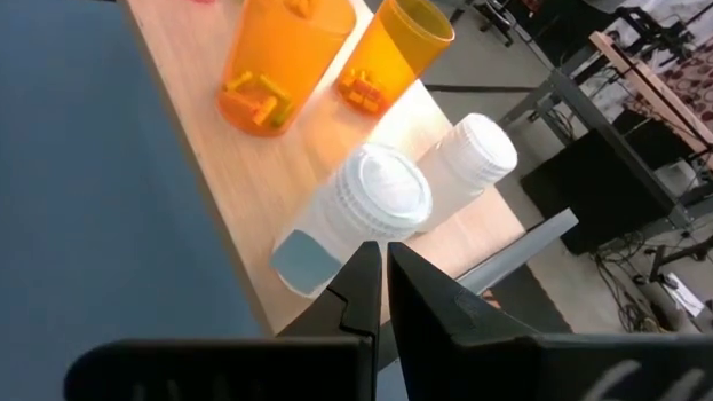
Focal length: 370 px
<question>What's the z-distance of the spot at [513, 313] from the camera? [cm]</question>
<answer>168.9 cm</answer>
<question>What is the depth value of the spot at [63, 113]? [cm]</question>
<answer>27.7 cm</answer>
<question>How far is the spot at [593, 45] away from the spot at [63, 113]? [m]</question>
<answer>2.816 m</answer>
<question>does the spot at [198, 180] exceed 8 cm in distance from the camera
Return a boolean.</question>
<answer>True</answer>
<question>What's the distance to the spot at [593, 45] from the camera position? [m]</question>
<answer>2.319 m</answer>
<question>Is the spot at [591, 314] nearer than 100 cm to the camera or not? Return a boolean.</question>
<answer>False</answer>
